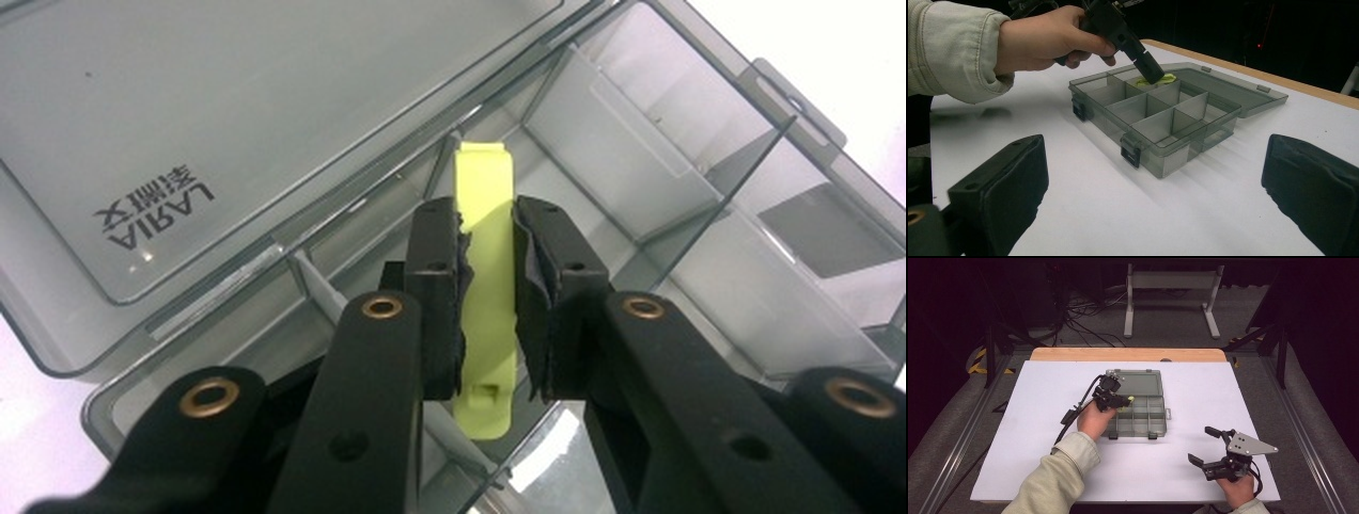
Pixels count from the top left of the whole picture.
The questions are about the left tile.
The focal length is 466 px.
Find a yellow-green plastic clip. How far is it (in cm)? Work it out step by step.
Position in the image: (483, 204)
Edge pixels: (483, 440), (486, 144)
Apparent size = sqrt((486 - 483)**2 + (440 - 144)**2) = 296 px
True size ~ 6.1 cm
Distance = focal length * true size / apparent size = 466 * 6.1 / 296 = 9.6 cm
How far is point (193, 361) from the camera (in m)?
0.126
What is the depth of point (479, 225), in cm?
9.5
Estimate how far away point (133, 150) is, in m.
0.135
